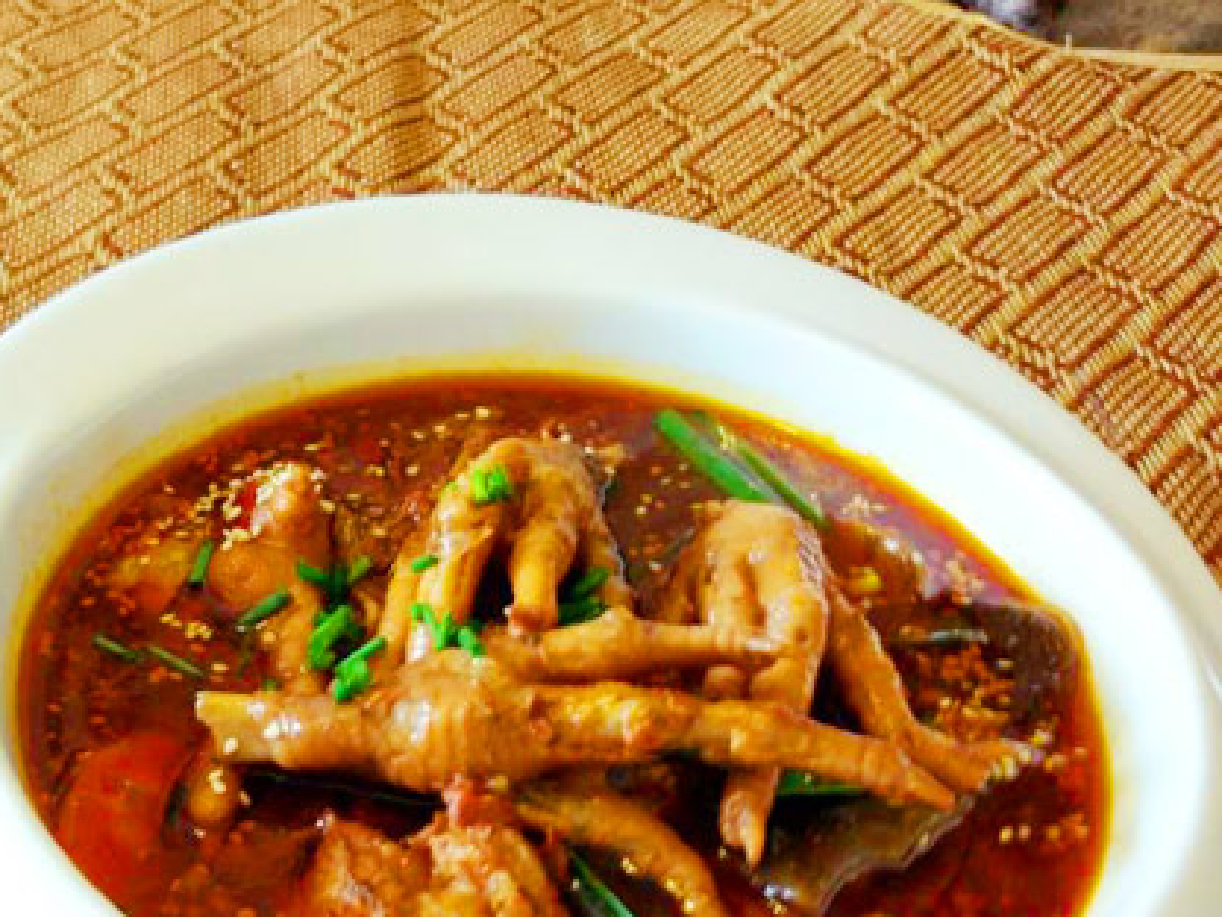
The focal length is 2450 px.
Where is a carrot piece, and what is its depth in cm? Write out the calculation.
Position in the image: (121, 809)
Endpoints: (92, 880), (151, 733)
Apparent size = sqrt((151 - 92)**2 + (880 - 733)**2) = 158 px
Actual size ~ 2.3 cm
Distance = focal length * actual size / apparent size = 2450 * 2.3 / 158 = 35.7 cm
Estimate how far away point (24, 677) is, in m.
0.370
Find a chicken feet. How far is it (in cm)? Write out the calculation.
Position in the image: (539, 733)
Endpoints: (198, 715), (944, 786)
Apparent size = sqrt((944 - 198)**2 + (786 - 715)**2) = 749 px
Actual size ~ 10.5 cm
Distance = focal length * actual size / apparent size = 2450 * 10.5 / 749 = 34.3 cm
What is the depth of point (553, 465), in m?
0.386
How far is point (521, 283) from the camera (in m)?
0.415
